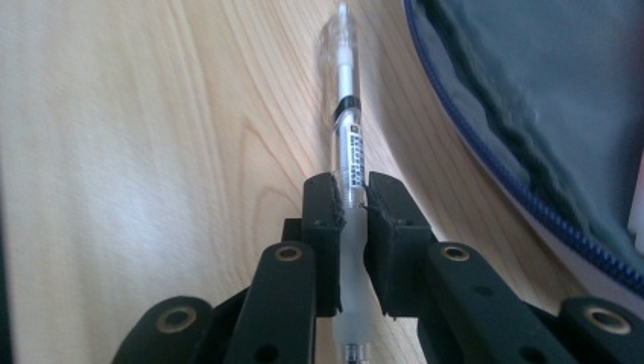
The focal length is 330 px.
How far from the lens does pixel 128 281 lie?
119mm

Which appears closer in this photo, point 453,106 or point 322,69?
point 453,106

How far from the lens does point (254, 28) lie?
149mm

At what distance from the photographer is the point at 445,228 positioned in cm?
12.2

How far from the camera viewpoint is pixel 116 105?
139 millimetres

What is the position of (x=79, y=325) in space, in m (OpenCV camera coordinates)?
(-0.085, 0.051, 0.115)

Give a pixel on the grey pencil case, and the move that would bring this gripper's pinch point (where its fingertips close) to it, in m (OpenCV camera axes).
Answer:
[532, 91], offset (0.072, -0.041, 0.013)

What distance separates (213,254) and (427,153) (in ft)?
0.296

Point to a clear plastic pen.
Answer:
[348, 143]

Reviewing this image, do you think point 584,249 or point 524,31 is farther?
point 524,31

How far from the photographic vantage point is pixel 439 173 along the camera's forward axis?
0.421 feet

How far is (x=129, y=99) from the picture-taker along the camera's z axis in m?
0.140

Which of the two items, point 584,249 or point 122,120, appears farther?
point 122,120

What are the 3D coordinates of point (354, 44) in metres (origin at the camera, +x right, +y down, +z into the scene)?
(0.013, -0.053, 0.128)

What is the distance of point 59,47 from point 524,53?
20.1 centimetres

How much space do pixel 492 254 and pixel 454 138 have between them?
4.6 centimetres

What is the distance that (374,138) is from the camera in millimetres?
133

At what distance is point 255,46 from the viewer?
14.6cm

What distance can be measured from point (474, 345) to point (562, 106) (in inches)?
4.45
